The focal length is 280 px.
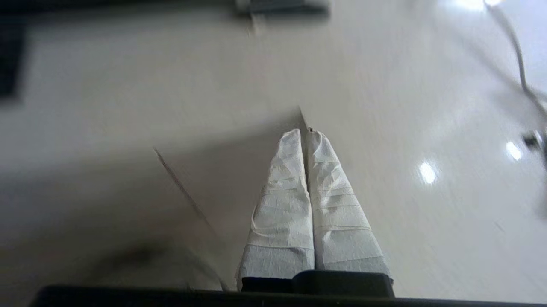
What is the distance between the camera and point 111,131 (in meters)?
0.36

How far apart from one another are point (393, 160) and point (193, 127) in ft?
0.89

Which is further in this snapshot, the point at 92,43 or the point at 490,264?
the point at 92,43

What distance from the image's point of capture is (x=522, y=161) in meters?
0.37

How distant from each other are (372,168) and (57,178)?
39.4 cm

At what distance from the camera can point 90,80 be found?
398 millimetres

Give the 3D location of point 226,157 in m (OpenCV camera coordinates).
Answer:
(-0.062, 0.004, 0.360)

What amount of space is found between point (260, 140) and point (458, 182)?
266mm

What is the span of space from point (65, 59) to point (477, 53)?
0.65 metres

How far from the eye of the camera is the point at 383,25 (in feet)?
1.55

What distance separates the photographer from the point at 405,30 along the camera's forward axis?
1.534 feet

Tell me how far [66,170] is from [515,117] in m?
0.62

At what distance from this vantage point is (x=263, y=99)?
0.40m

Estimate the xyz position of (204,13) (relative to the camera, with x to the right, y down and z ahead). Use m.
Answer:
(-0.120, -0.245, 0.472)

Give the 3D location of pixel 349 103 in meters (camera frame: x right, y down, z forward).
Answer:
(0.109, -0.075, 0.402)

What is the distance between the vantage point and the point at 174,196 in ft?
1.11

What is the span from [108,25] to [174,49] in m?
0.13

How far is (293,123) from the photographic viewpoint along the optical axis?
0.38m

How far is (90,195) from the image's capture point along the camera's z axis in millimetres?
332
